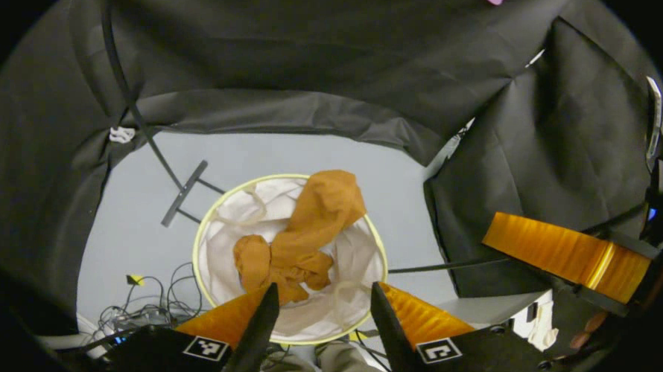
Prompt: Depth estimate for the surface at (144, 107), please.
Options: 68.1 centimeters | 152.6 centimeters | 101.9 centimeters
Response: 68.1 centimeters

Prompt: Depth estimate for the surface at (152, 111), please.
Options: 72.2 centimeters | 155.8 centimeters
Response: 72.2 centimeters

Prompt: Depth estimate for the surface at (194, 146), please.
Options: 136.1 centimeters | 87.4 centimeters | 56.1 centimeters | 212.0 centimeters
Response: 87.4 centimeters

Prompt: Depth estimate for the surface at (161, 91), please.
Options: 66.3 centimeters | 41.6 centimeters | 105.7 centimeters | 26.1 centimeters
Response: 66.3 centimeters

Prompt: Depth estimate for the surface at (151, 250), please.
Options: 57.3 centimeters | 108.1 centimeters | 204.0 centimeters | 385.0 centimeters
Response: 57.3 centimeters

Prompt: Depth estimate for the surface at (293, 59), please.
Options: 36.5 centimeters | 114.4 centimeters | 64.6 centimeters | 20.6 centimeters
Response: 64.6 centimeters

